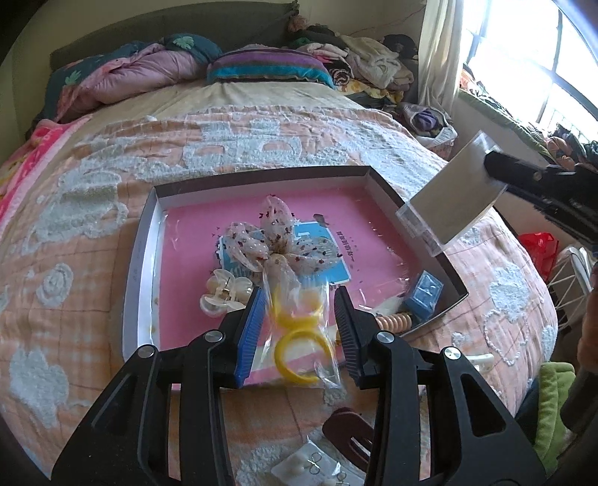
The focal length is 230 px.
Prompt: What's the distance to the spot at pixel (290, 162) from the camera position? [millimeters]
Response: 372 millimeters

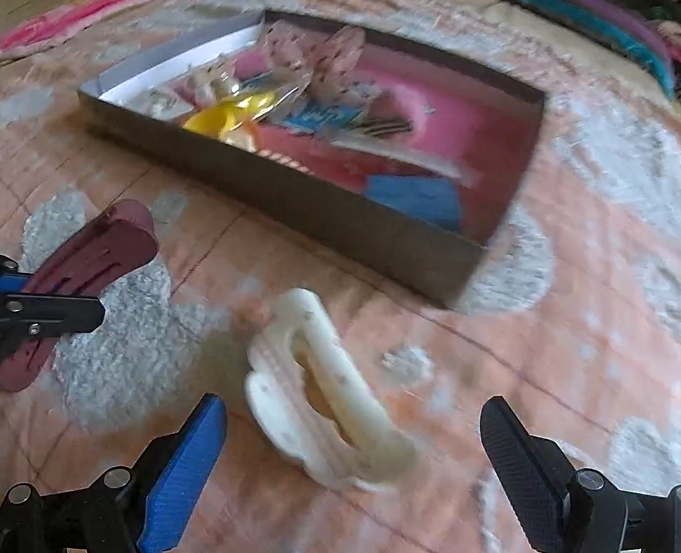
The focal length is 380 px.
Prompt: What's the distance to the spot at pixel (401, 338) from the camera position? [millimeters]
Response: 153 millimeters

